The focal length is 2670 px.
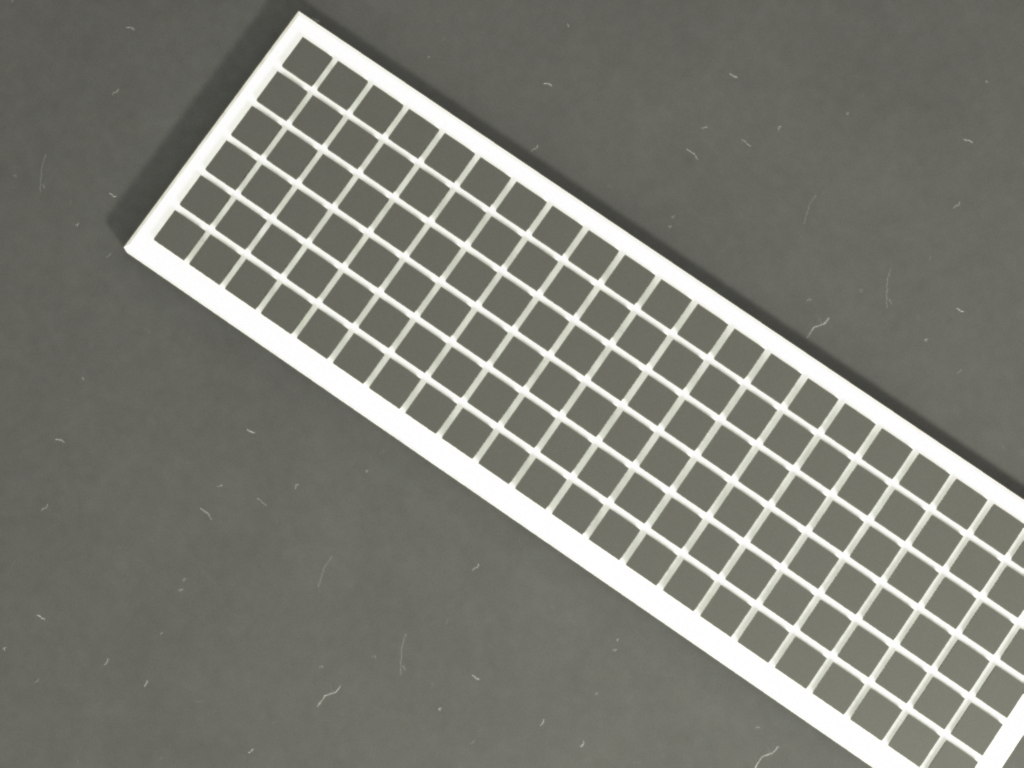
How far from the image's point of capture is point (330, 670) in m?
1.137

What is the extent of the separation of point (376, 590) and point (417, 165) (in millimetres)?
185

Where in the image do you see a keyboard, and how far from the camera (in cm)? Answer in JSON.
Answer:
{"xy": [607, 404], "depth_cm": 114.1}

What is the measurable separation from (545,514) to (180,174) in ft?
0.714

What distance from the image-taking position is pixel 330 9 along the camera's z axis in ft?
3.903

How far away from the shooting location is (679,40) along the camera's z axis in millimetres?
1188

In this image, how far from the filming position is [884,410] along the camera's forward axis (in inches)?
45.05

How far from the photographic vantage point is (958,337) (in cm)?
116.5

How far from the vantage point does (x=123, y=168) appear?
1.176 m

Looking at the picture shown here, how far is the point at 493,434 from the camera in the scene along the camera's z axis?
3.746 ft

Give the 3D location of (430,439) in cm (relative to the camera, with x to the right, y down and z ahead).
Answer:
(-3.5, 2.4, 114.1)

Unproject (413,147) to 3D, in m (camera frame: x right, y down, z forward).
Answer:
(-0.043, -0.103, 1.161)

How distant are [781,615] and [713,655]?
0.034m

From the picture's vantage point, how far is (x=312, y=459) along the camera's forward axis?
1.153m

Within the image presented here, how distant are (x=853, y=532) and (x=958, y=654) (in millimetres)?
67
